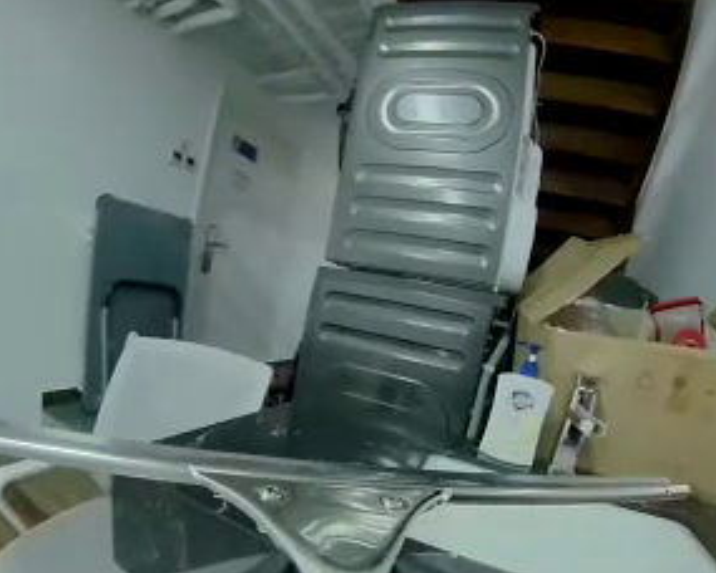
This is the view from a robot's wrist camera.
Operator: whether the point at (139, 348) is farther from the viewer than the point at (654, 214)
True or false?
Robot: false
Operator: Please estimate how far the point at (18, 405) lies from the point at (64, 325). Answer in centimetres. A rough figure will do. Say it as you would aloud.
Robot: forty-seven centimetres
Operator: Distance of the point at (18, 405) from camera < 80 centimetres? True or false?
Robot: false
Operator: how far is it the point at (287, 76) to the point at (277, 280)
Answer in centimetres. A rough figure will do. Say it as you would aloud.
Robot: one hundred seventy-five centimetres
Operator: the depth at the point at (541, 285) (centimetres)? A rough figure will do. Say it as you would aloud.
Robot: one hundred four centimetres
